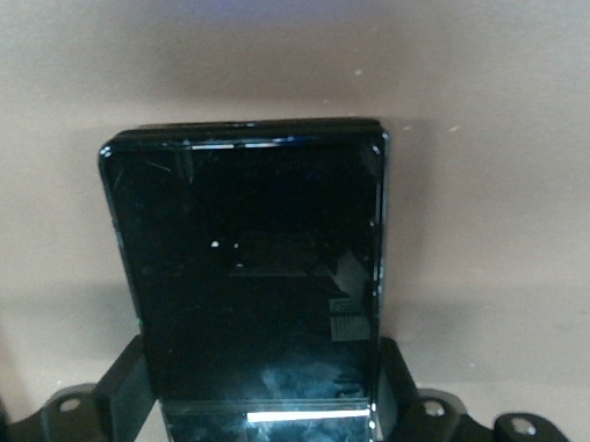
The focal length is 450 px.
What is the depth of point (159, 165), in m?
0.106
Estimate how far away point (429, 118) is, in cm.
11.4
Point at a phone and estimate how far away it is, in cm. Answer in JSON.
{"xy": [247, 222], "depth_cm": 11.0}
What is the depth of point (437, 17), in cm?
10.4
